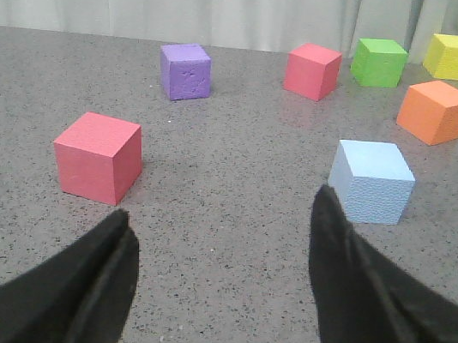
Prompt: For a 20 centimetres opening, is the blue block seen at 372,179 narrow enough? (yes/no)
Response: yes

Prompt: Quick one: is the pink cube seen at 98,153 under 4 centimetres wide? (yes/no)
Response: no

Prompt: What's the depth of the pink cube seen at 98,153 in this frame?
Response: 38.4 centimetres

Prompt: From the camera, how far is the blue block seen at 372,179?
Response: 39.4 centimetres

